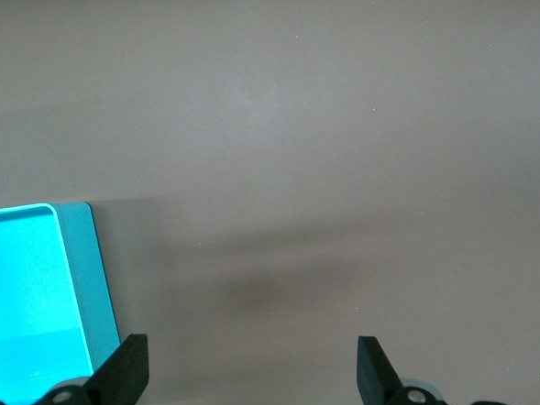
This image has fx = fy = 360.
The camera depth at point (104, 248) is 544 mm.
When point (371, 404) and point (100, 44) are compared by camera distance, the farther is point (100, 44).
Point (104, 248) and point (519, 110) are 660 mm apart.
